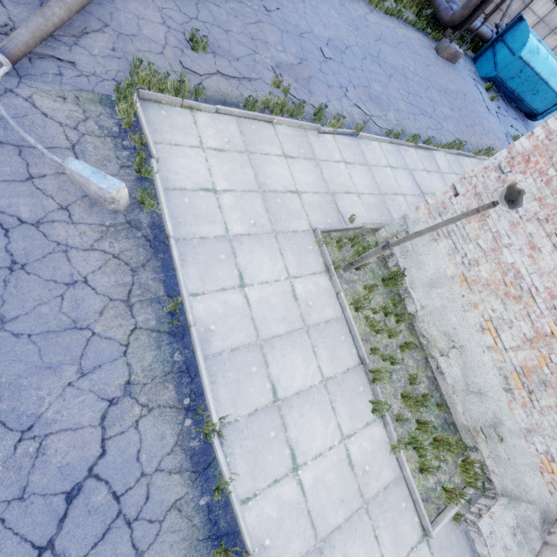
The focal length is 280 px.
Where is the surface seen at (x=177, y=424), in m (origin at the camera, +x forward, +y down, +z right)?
(3.76, 1.97, -1.37)

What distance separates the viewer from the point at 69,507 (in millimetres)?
3037

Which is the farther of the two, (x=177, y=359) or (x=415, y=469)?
(x=415, y=469)

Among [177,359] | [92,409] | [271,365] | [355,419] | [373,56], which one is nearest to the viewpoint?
[92,409]

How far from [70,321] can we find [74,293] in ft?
1.25

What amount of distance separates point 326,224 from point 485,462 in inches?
236

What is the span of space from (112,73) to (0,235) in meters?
3.74

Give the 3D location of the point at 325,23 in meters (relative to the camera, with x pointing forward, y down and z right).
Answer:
(10.32, -9.47, 1.76)

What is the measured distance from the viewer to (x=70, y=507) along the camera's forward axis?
3.04 metres

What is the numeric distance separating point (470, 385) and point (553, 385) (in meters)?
1.34

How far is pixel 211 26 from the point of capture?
23.4 feet

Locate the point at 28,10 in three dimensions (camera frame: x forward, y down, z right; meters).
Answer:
(4.91, -4.74, -4.41)

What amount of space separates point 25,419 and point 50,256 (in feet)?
6.58

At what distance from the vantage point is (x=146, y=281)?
423 centimetres

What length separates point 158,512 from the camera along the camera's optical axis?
3363mm

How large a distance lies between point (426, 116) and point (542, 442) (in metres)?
11.8

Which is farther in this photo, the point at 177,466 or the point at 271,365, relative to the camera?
the point at 271,365

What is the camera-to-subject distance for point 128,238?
4328 mm

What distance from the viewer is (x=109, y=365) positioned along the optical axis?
3650 mm

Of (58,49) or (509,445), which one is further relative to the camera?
(509,445)

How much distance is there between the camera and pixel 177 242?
4.67 metres

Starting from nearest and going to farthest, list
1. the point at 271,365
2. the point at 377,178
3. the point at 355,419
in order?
the point at 271,365 → the point at 355,419 → the point at 377,178

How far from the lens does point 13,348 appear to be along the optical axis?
3283mm
